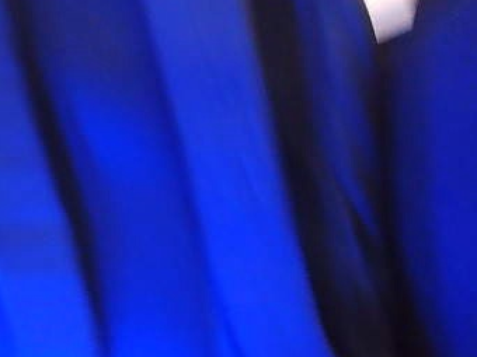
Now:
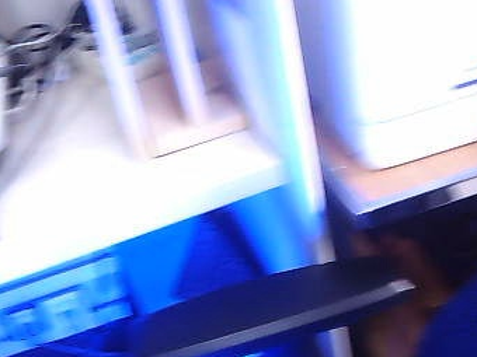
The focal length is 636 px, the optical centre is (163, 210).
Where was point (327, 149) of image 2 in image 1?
hidden
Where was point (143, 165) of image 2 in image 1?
out of view
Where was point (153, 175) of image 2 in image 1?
out of view
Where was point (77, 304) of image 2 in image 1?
out of view
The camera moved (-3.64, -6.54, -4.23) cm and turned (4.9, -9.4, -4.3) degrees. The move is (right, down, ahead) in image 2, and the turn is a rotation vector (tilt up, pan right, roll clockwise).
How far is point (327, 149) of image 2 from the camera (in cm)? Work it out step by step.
Same point in image 1: hidden, so can't triangulate
Depth ≈ 68.0 cm
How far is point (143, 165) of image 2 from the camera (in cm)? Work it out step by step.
Same point in image 1: out of view, so can't triangulate
Depth ≈ 67.4 cm
